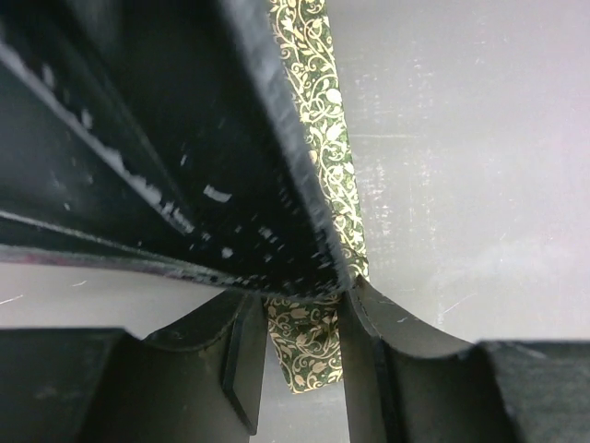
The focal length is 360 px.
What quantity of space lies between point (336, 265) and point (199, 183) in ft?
0.109

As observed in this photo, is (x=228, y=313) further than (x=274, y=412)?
No

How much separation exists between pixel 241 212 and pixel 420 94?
0.391ft

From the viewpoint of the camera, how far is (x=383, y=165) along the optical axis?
0.504 ft

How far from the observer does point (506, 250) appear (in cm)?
15.7

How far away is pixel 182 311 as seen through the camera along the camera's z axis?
0.165 m

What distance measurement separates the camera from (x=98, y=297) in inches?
6.51

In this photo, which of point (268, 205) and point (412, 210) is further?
point (412, 210)

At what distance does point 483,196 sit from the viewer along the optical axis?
0.505ft

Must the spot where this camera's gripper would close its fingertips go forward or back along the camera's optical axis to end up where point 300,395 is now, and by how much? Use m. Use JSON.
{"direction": "forward", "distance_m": 0.019}

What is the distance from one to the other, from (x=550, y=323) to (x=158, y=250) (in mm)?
174

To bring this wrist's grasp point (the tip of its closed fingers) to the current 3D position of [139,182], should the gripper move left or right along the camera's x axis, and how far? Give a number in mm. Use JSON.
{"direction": "left", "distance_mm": 25}

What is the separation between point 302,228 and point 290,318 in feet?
0.283

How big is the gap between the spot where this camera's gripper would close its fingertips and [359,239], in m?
0.027

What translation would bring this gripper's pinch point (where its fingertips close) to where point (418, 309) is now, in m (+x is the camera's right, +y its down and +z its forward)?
(0.053, 0.020, 0.012)

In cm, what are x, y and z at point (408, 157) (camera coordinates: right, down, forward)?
(4.6, -2.7, 15.3)

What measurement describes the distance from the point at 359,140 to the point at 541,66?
0.080 meters

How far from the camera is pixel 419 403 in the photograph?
46 millimetres

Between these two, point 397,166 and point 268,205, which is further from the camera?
point 397,166

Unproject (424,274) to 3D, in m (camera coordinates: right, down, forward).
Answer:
(0.055, 0.023, 0.159)

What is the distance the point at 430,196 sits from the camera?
0.507 ft

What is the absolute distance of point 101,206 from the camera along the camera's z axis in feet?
0.183

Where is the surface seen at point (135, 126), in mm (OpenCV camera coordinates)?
(-22, -13, 48)

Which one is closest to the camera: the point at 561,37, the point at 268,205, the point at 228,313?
the point at 268,205

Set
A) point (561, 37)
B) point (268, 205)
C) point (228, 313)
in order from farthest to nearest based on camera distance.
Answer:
point (561, 37)
point (228, 313)
point (268, 205)

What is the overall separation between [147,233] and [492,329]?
15.8 centimetres

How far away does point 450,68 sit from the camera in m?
0.148
